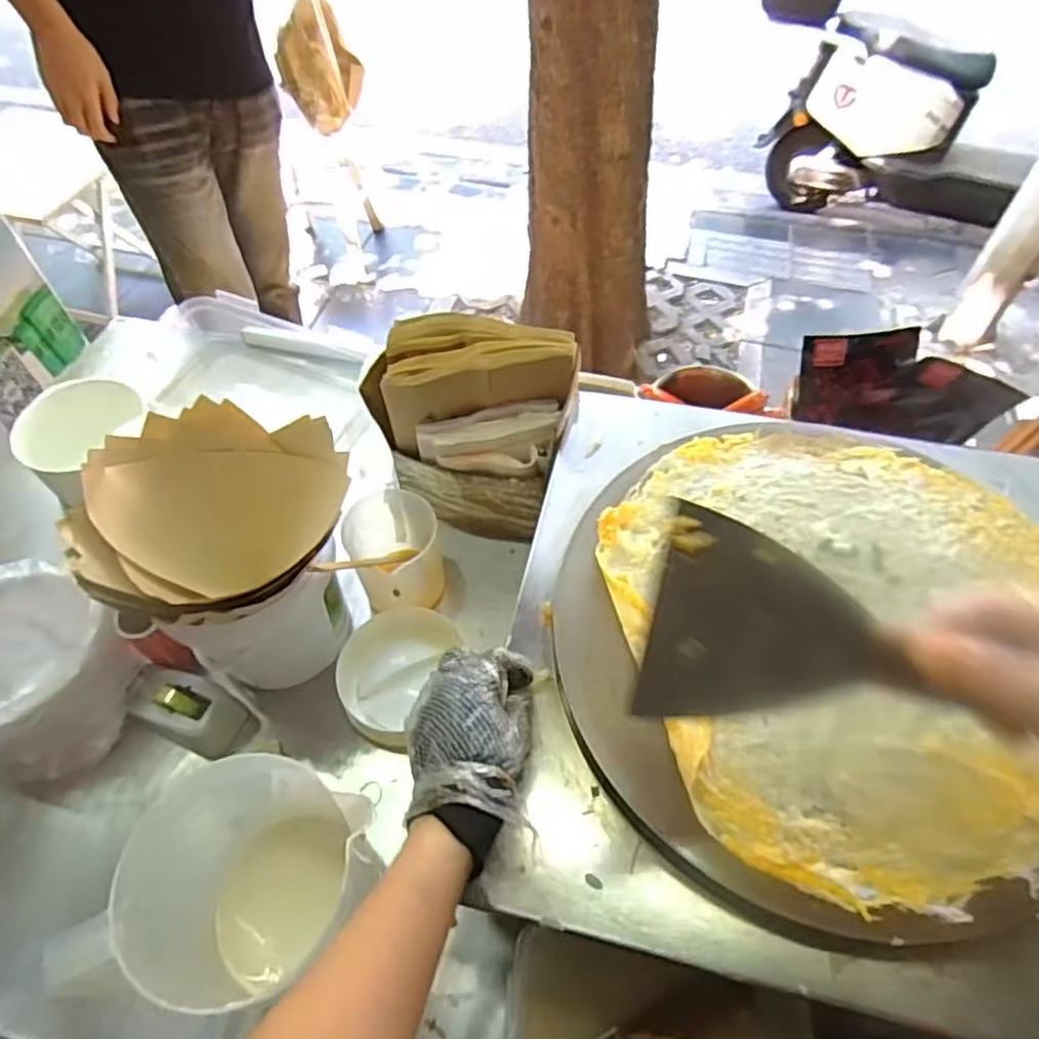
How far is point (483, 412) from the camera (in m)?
0.667
